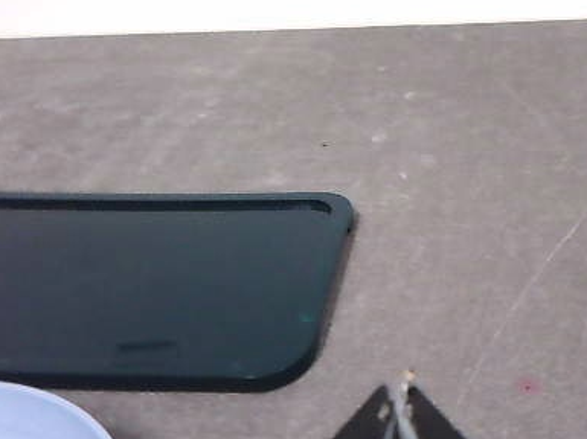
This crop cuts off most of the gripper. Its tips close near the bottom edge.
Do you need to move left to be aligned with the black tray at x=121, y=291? Yep.
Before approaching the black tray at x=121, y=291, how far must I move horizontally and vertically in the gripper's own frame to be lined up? You'd move 14.2 centimetres left and 6.6 centimetres down.
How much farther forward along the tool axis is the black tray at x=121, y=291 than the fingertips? The black tray at x=121, y=291: 22.3 centimetres.
